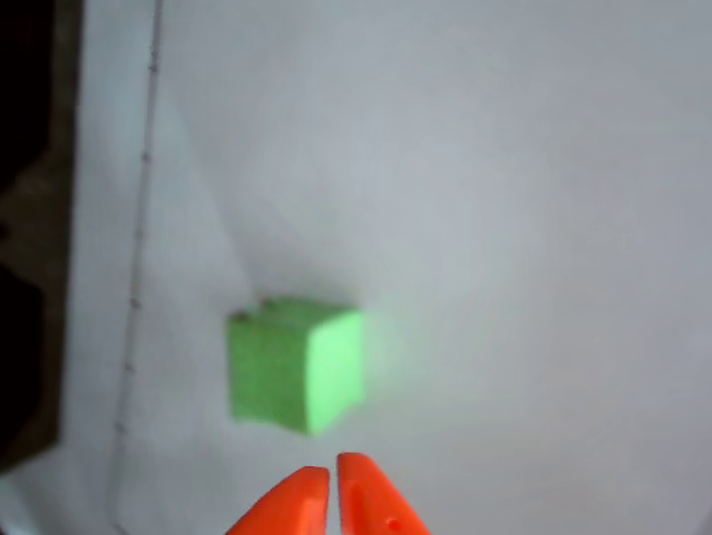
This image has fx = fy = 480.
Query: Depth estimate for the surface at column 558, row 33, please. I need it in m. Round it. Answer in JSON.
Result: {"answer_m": 0.13}
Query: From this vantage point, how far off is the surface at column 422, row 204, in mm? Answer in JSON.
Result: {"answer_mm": 156}
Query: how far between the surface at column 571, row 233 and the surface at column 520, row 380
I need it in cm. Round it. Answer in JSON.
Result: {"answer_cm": 5}
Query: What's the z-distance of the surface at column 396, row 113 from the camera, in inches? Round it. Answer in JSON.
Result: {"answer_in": 6}
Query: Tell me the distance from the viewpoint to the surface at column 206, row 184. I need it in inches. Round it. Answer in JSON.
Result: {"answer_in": 8}
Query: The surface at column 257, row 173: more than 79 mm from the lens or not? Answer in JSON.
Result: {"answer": true}
